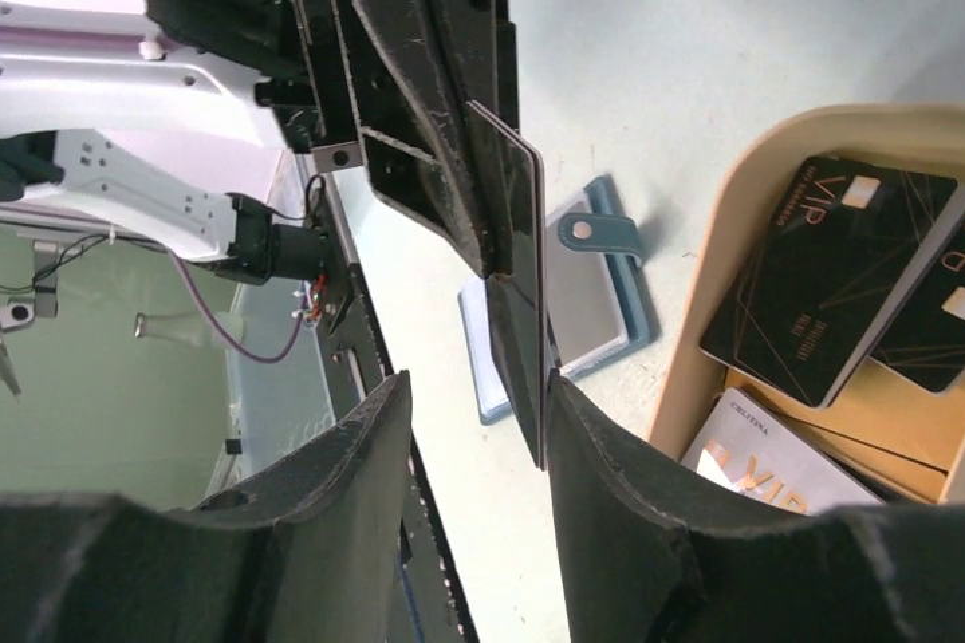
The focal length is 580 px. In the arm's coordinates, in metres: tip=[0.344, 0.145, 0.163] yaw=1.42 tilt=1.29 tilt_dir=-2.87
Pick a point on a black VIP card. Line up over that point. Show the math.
Black VIP card: pixel (867, 220)
Spot straight below the gripper: (752, 399)
Offset right in the image ≈ 0.048 m
Offset up in the image ≈ 0.059 m
Image right, in the arm's axes = (cos(yaw), sin(yaw)) = (cos(1.42), sin(1.42)) = (0.150, 0.989)
Image up, in the arm's axes = (-sin(yaw), cos(yaw)) = (-0.989, 0.150)
Move = offset right * image right + offset up * image up = 0.048 * (0.150, 0.989) + 0.059 * (-0.989, 0.150) = (-0.051, 0.056) m
Target = tip + move = (0.344, 0.145) + (-0.051, 0.056) = (0.293, 0.201) m
Distance to move = sqrt((-0.051)^2 + 0.056^2) = 0.076 m
Lined up already (within 0.02 m)? 0.076 >= 0.02, so no
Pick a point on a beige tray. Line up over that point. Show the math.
Beige tray: pixel (961, 141)
Spot straight below the gripper: (752, 399)
Offset right in the image ≈ 0.078 m
Offset up in the image ≈ 0.073 m
Image right, in the arm's axes = (cos(yaw), sin(yaw)) = (cos(1.42), sin(1.42)) = (0.150, 0.989)
Image up, in the arm's axes = (-sin(yaw), cos(yaw)) = (-0.989, 0.150)
Move = offset right * image right + offset up * image up = 0.078 * (0.150, 0.989) + 0.073 * (-0.989, 0.150) = (-0.060, 0.088) m
Target = tip + move = (0.344, 0.145) + (-0.060, 0.088) = (0.284, 0.233) m
Distance to move = sqrt((-0.060)^2 + 0.088^2) = 0.107 m
Lined up already (within 0.02 m)? 0.107 >= 0.02, so no
